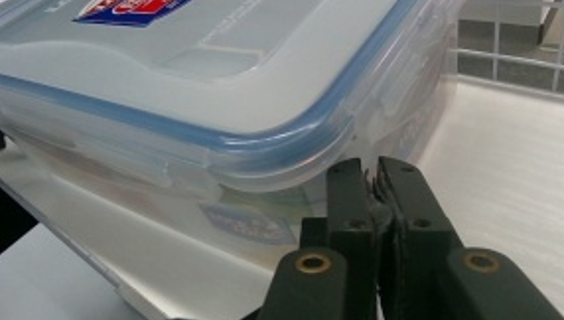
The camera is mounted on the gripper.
point <348, 240> z distance from camera - 7.9 cm
camera proximity point <121, 147> vs point <334, 240> - point <334, 240>
closer one (point <383, 42>, point <46, 133>) - point <383, 42>
range point <12, 267> to point <334, 240> - 53.1 cm
